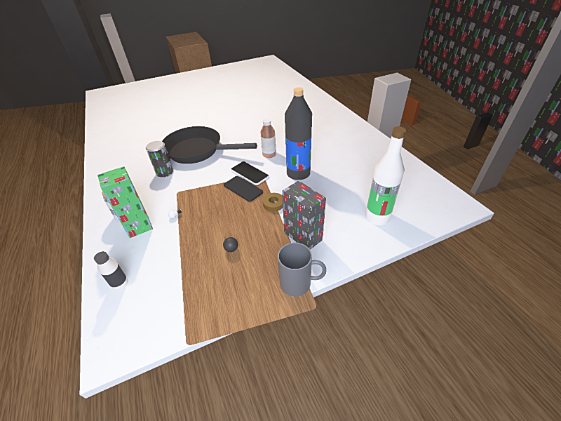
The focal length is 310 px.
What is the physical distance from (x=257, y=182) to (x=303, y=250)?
0.41 m

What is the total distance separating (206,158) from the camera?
1222mm

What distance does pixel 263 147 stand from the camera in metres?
1.20

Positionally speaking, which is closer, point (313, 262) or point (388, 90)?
point (313, 262)

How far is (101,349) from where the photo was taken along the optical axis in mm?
700

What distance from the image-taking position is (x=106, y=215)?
102.0cm

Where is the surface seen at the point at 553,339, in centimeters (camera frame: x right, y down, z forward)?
(137.1, 65.0, 155.3)

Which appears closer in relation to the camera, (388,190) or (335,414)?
(388,190)

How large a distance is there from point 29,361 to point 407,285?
81.43 inches

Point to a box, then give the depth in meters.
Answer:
(125, 201), 0.861 meters

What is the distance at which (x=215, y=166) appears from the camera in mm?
1192

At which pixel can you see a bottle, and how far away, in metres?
(111,271), 0.761 metres

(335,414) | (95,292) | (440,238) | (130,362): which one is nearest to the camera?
(130,362)

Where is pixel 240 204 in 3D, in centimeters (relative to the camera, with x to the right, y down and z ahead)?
(-13.2, -2.0, 103.0)

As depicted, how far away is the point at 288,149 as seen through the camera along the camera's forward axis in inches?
40.98

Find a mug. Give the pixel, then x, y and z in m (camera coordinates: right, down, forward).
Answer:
(296, 277), at (0.038, 0.155, 0.718)

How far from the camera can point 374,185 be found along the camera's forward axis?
0.86 metres

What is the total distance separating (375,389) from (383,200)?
3.380ft

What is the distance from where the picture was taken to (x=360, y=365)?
1.50 metres

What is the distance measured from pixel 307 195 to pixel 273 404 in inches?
43.36

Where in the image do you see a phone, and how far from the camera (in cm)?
[243,188], 107.6 cm
